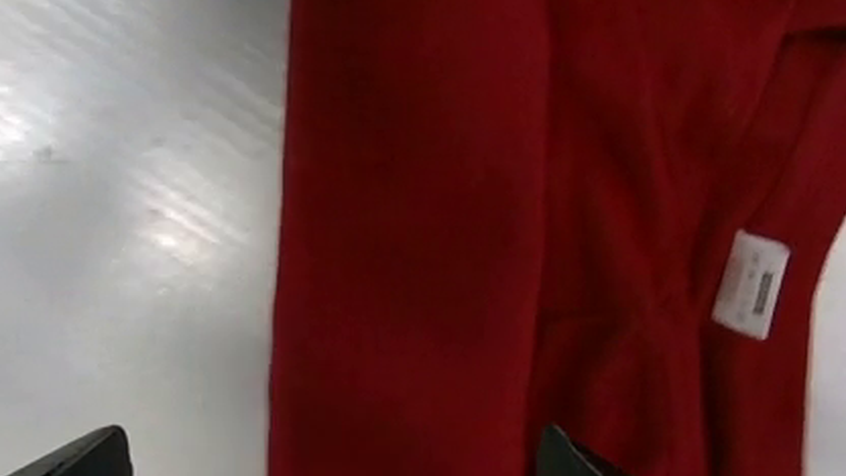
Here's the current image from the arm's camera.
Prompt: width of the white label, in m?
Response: Around 0.017 m.

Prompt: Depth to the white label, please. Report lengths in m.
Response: Around 0.239 m.

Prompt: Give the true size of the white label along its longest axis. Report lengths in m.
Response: Around 0.029 m.

